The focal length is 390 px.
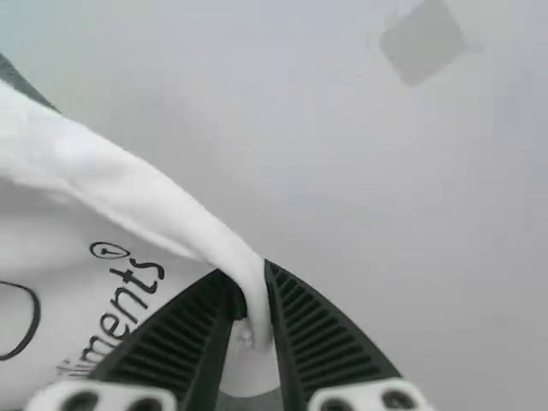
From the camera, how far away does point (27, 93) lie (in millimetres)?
478

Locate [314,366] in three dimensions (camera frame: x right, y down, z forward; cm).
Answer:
(0.7, 3.7, 8.8)

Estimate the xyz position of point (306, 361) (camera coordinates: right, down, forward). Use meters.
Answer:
(0.006, 0.036, 0.090)

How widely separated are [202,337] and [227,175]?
16.06 inches

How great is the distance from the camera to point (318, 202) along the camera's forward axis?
47.7 centimetres

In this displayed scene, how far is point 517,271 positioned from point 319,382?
0.44 m

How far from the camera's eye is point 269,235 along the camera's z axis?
0.52m

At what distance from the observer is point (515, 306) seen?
458 mm

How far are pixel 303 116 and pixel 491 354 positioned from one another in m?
0.39

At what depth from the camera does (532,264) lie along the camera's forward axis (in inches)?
16.99

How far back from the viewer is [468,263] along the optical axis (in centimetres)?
45.2

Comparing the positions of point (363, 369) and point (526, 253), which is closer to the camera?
point (363, 369)

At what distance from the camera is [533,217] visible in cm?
41.2

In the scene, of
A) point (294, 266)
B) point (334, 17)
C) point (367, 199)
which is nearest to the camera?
point (334, 17)

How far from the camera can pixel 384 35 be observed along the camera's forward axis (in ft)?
1.27

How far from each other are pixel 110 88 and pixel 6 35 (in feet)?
0.47

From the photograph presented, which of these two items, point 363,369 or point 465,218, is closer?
point 363,369
